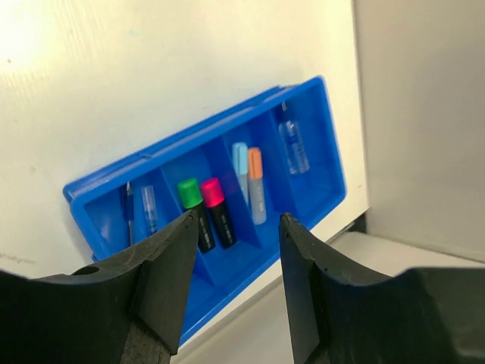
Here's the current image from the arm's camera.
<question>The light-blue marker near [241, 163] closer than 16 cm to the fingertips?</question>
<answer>no</answer>
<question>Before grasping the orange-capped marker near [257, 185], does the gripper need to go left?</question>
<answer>no</answer>
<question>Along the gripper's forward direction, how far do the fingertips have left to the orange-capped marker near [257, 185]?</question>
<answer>approx. 7.8 in</answer>
